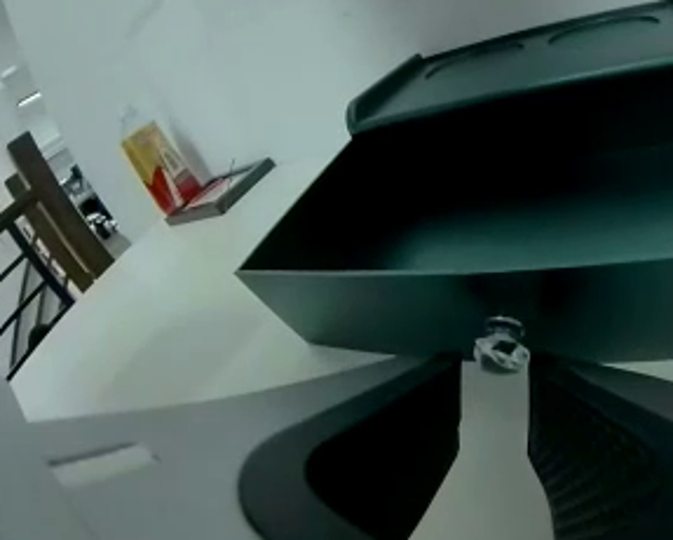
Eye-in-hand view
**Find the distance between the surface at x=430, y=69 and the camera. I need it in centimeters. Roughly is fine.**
Close to 25 cm.

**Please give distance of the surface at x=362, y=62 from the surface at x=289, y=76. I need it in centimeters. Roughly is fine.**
Estimated: 10 cm.

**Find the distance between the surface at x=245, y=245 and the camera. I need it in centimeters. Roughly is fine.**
It's about 37 cm away.

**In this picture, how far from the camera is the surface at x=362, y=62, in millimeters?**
330 mm or so.

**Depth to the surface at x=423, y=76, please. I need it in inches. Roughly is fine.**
Maybe 10 in.

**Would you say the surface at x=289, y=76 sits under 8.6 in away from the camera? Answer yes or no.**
No.

